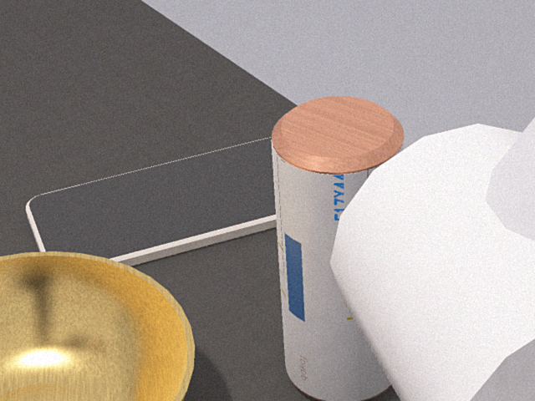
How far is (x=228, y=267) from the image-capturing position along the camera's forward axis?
0.645m

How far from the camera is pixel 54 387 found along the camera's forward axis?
0.576 m

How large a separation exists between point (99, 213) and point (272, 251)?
0.096 metres

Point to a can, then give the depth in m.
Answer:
(308,216), 0.500 m

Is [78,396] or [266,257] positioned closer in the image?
[78,396]

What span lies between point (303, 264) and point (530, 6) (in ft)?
7.403

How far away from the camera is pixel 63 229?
665mm

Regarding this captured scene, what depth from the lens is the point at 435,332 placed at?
34.9cm

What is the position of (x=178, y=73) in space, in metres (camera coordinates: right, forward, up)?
(-0.057, 0.804, 0.081)

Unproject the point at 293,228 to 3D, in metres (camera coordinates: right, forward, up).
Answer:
(0.011, 0.510, -0.011)

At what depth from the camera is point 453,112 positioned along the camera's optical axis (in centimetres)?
235.0

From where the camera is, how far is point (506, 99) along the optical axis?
2.375m

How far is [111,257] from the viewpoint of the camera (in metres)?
0.643

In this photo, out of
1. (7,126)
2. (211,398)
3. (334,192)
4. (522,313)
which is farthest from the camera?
(7,126)

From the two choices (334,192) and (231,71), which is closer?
(334,192)

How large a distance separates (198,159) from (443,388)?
1.267 feet

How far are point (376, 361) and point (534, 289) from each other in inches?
8.63

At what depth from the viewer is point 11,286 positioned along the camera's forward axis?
23.23 inches
